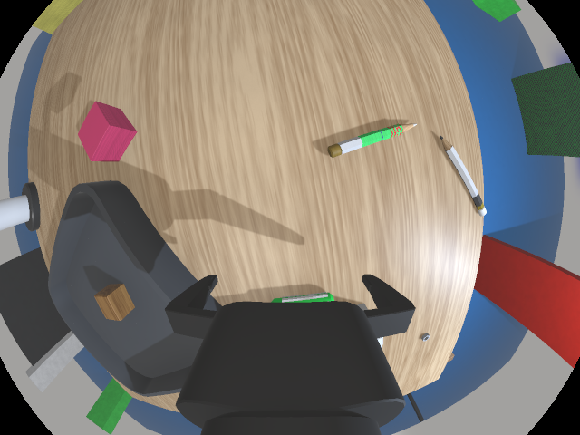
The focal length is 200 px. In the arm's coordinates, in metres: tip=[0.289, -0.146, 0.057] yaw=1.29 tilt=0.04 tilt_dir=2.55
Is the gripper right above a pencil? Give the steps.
Pencil: at (367, 139)
Where the gripper would land: (289, 262)
Error right in the picture ≈ 0.059 m
Error up in the picture ≈ 0.098 m
Picture right, in the arm's axes = (cos(yaw), sin(yaw)) = (cos(1.29), sin(1.29)) = (0.277, 0.961)
Picture up, in the arm's axes = (-sin(yaw), cos(yaw)) = (-0.961, 0.277)
Move = error right × picture right + error up × picture up = 0.059 × (0.277, 0.961) + 0.098 × (-0.961, 0.277) = (-0.078, 0.084) m
Goal = tip + move = (0.289, -0.146) + (-0.078, 0.084) = (0.211, -0.062) m
Distance to move = √((-0.078)² + 0.084²) = 0.115 m
Lined up (within 0.02 m)? 0.115 ≥ 0.02, so no
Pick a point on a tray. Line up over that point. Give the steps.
Tray: at (108, 264)
Where the gripper would land: (289, 262)
Error right in the picture ≈ -0.209 m
Error up in the picture ≈ -0.015 m
Picture right, in the arm's axes = (cos(yaw), sin(yaw)) = (cos(1.29), sin(1.29)) = (0.277, 0.961)
Picture up, in the arm's axes = (-sin(yaw), cos(yaw)) = (-0.961, 0.277)
Move = error right × picture right + error up × picture up = -0.209 × (0.277, 0.961) + (-0.015) × (-0.961, 0.277) = (-0.043, -0.205) m
Goal = tip + move = (0.289, -0.146) + (-0.043, -0.205) = (0.246, -0.351) m
Distance to move = √((-0.043)² + (-0.205)²) = 0.209 m
Lined up before the move (within 0.02 m)? 0.209 ≥ 0.02, so no
